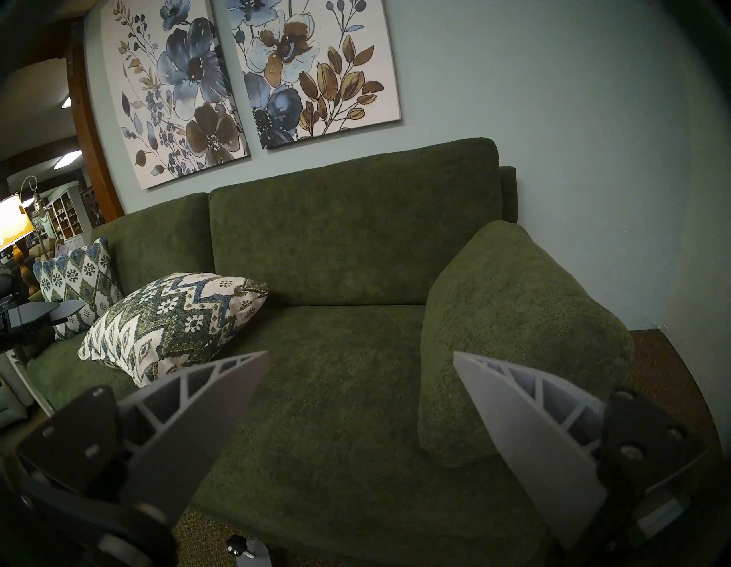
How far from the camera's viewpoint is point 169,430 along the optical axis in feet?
0.197

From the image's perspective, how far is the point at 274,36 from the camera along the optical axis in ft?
3.024

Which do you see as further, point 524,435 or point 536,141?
point 536,141

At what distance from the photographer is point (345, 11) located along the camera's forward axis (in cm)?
83.4

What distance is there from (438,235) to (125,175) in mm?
1869

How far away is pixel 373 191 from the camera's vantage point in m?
0.790

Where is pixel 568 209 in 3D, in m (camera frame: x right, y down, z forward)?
(0.834, -0.286, 1.013)

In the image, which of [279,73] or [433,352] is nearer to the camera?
[433,352]

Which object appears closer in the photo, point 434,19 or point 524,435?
point 524,435

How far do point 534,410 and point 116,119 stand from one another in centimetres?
212.1

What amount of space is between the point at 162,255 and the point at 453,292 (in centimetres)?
113.1

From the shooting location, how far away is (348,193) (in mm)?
815

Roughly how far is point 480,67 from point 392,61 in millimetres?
310

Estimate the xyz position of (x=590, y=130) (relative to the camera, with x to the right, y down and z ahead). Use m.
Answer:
(0.846, -0.555, 0.852)

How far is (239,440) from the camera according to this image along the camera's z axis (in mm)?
486

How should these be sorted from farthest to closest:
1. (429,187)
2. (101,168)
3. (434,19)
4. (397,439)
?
1. (101,168)
2. (434,19)
3. (429,187)
4. (397,439)

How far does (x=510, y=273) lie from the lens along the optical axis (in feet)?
1.319

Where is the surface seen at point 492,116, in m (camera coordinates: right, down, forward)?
(0.481, -0.599, 0.932)

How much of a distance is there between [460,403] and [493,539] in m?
0.204

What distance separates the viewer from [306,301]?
0.927 metres

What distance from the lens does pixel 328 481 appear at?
405 millimetres

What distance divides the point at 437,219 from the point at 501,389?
0.707 m

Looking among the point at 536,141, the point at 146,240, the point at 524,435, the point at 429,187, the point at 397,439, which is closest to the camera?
the point at 524,435
